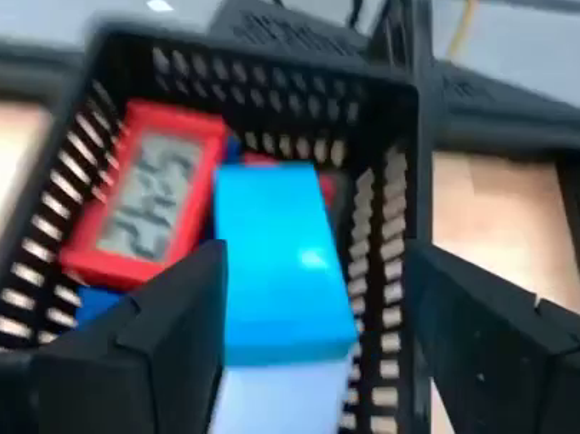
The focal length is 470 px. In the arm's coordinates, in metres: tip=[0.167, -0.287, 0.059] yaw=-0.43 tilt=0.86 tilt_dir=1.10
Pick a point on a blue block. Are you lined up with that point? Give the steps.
Blue block: at (288, 304)
Where the gripper would land if it went straight down: (298, 297)
Gap right in the picture ≈ -0.003 m
Gap up in the picture ≈ -0.003 m
Picture right, in the arm's axes = (cos(yaw), sin(yaw)) = (cos(-0.43), sin(-0.43)) = (0.909, -0.417)
Picture up, in the arm's axes = (-sin(yaw), cos(yaw)) = (0.417, 0.909)
Move = gap right · picture right + gap up · picture up = -0.003 · (0.909, -0.417) + (-0.003) · (0.417, 0.909) = (-0.004, -0.001) m
Goal = tip + move = (0.167, -0.287) + (-0.004, -0.001) = (0.163, -0.288) m
Distance to move = √((-0.004)² + (-0.001)²) = 0.004 m
Lined up (within 0.02 m)? 0.004 < 0.02, so yes
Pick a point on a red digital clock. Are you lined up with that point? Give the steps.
Red digital clock: at (139, 228)
Where the gripper would land if it went straight down: (298, 297)
Gap right in the picture ≈ -0.050 m
Gap up in the picture ≈ 0.020 m
Picture right, in the arm's axes = (cos(yaw), sin(yaw)) = (cos(-0.43), sin(-0.43)) = (0.909, -0.417)
Picture up, in the arm's axes = (-sin(yaw), cos(yaw)) = (0.417, 0.909)
Move = gap right · picture right + gap up · picture up = -0.050 · (0.909, -0.417) + 0.020 · (0.417, 0.909) = (-0.037, 0.039) m
Goal = tip + move = (0.167, -0.287) + (-0.037, 0.039) = (0.130, -0.248) m
Distance to move = √((-0.037)² + 0.039²) = 0.054 m
Lined up (within 0.02 m)? 0.054 ≥ 0.02, so no
